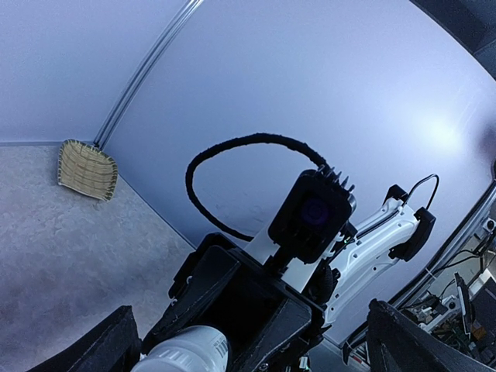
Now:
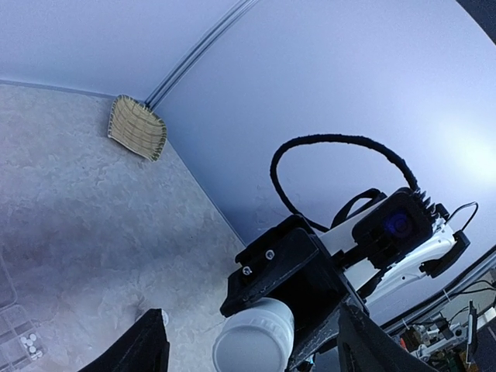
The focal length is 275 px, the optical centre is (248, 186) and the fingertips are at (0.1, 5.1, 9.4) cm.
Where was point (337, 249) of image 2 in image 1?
[267, 256]
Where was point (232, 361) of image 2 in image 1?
out of view
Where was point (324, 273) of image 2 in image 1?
[254, 284]
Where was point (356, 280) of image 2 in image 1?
[295, 282]
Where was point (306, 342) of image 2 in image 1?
[241, 362]
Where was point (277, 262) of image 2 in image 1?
[191, 286]
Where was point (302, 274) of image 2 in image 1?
[232, 291]
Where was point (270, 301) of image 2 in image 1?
[196, 328]
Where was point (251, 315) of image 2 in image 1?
[163, 349]
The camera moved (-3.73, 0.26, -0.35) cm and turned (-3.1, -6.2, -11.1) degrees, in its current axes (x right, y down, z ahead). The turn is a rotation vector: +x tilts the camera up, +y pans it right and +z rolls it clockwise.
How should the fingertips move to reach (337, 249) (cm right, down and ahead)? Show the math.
Match in image 1: (267, 256)
Lens distortion: too large to triangulate
Depth by eye ≈ 18.7 cm
Right of the camera ≈ 6.4 cm
Down from the camera ≈ 4.6 cm
Offset = (right, down, depth) - fingertips = (6.4, 4.6, 18.7) - (0.1, 5.1, 9.4) = (6.3, -0.5, 9.3) cm
Is that point where the fingertips would close? no
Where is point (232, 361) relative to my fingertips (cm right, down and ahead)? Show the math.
Match in image 1: out of view, so can't triangulate
Depth by eye ≈ 8.5 cm
Right of the camera ≈ -0.6 cm
Down from the camera ≈ 6.3 cm
Offset = (right, down, depth) - fingertips = (-0.6, 6.3, 8.5) - (0.1, 5.1, 9.4) = (-0.7, 1.2, -0.9) cm
Is that point where the fingertips would close? yes
